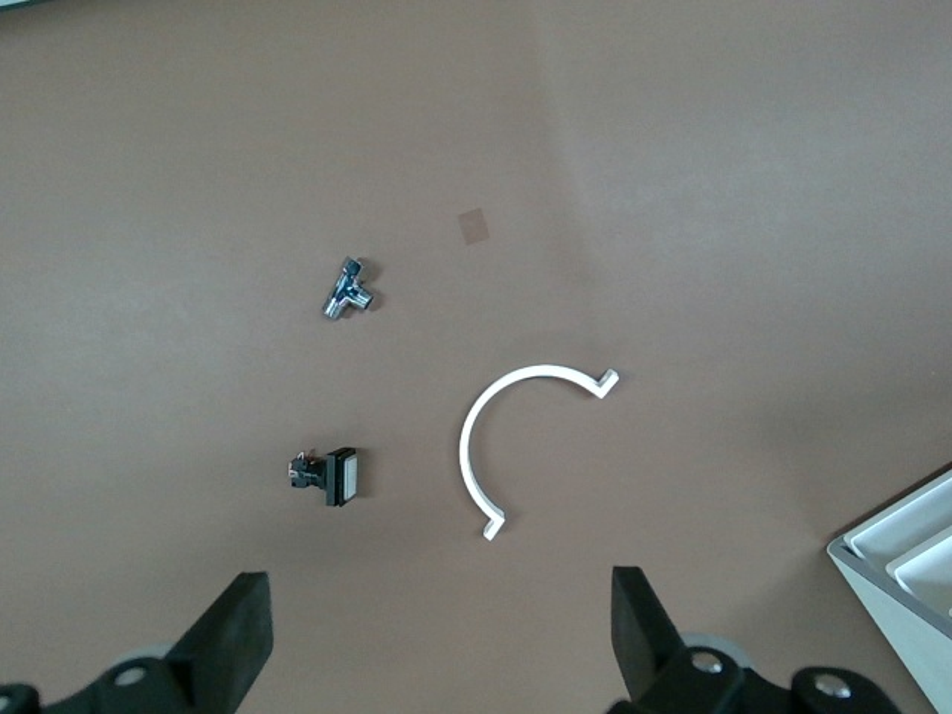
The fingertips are 39.5 centimetres off the work surface.
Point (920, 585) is 8.8 centimetres above the work surface.
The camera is 55.4 centimetres above the work surface.
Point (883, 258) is 0.0 centimetres above the work surface.
